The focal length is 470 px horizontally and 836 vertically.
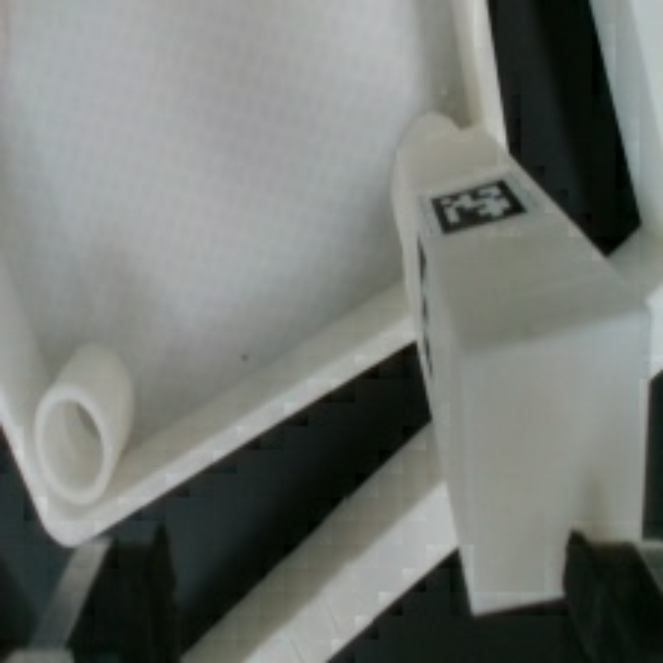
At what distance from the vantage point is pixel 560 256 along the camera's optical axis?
0.338 ft

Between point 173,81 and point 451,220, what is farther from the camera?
point 173,81

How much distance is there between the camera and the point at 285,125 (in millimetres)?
198

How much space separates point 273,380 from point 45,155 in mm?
111

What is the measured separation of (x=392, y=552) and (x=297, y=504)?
5.4cm

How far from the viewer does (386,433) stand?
232 millimetres

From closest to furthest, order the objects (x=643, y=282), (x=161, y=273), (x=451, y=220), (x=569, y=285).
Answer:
(x=569, y=285) → (x=451, y=220) → (x=643, y=282) → (x=161, y=273)

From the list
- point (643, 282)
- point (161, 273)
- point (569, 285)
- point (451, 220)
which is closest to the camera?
point (569, 285)

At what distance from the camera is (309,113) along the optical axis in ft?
0.646

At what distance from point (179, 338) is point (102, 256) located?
0.039 meters

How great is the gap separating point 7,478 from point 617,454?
0.270 m

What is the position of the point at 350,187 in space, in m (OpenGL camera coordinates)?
(0.006, 0.034, -0.204)

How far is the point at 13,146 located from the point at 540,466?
0.216 meters

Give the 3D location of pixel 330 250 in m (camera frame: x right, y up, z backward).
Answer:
(-0.003, 0.019, -0.210)

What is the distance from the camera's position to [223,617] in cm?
25.8

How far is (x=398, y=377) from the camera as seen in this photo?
22.6cm

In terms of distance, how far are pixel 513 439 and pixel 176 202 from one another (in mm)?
160

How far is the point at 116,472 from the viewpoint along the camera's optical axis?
0.717 ft

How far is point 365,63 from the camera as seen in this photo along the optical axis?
0.631 feet

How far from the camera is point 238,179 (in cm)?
20.3

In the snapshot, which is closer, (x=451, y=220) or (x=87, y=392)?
(x=451, y=220)

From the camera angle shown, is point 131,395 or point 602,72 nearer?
point 602,72

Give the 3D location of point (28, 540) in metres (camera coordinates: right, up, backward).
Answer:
(-0.163, -0.064, -0.248)
